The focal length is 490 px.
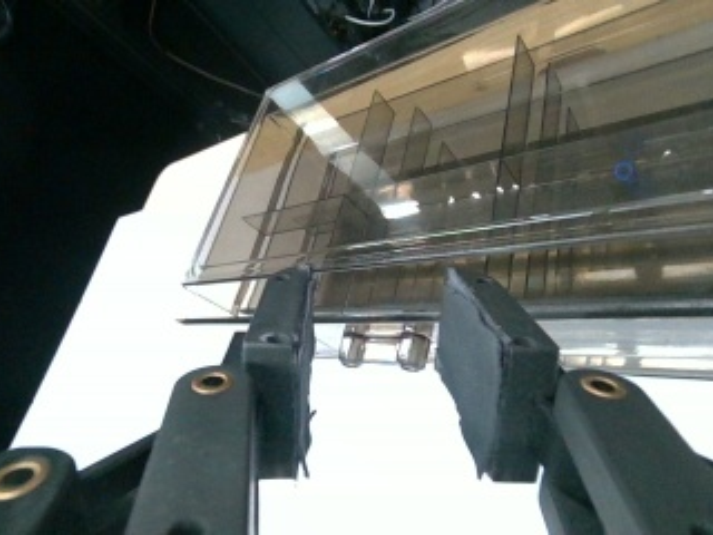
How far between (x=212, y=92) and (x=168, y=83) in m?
0.12

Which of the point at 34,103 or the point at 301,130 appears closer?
the point at 301,130

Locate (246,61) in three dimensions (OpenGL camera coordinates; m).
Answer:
(-0.302, 0.564, -1.305)

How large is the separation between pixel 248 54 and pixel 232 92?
0.412 feet

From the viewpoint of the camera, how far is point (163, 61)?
4.080ft

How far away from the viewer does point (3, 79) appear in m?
1.04

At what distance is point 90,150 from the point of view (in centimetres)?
117.8

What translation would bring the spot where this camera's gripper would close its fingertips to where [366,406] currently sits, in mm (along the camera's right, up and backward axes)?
(3, -70, -154)

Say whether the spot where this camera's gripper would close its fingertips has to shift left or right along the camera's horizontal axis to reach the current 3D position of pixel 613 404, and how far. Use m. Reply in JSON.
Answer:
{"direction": "right", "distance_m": 0.032}

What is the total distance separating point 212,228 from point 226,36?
117.5 cm

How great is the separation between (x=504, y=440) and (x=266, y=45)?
1365 mm

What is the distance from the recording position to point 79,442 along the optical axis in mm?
433

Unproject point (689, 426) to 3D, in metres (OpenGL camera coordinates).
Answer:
(0.120, -0.057, -0.180)

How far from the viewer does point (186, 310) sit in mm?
426

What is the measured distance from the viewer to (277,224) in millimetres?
266

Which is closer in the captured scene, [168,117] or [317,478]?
[317,478]

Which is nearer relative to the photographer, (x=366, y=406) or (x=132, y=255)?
(x=366, y=406)

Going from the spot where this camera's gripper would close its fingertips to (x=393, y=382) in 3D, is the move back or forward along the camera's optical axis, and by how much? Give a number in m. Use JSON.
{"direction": "forward", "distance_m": 0.151}

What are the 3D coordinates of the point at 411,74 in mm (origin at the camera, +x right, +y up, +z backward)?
(28, 100, -252)

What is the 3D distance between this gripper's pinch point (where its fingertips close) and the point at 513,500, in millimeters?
141

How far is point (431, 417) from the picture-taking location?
0.24 metres

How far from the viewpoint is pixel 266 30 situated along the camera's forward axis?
122.8 cm

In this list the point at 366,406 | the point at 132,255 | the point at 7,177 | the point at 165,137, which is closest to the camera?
the point at 366,406

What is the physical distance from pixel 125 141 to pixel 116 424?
1041 millimetres

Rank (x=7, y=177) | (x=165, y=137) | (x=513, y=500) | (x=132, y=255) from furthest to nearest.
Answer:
(x=165, y=137), (x=7, y=177), (x=132, y=255), (x=513, y=500)

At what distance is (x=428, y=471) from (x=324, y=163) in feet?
0.58

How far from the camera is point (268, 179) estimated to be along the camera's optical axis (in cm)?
27.1
